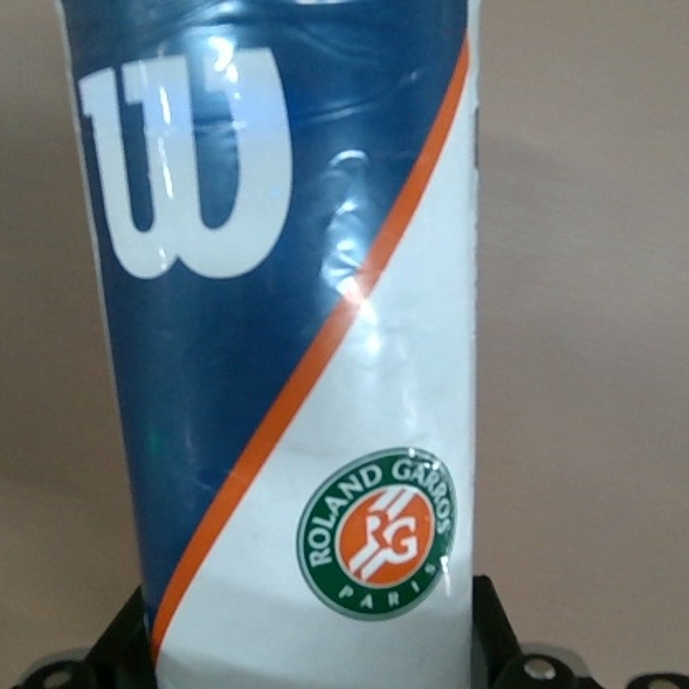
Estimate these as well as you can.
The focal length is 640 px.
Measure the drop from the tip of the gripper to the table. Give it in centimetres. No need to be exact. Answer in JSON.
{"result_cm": 8}
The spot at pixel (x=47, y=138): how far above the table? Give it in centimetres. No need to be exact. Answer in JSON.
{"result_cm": 0}
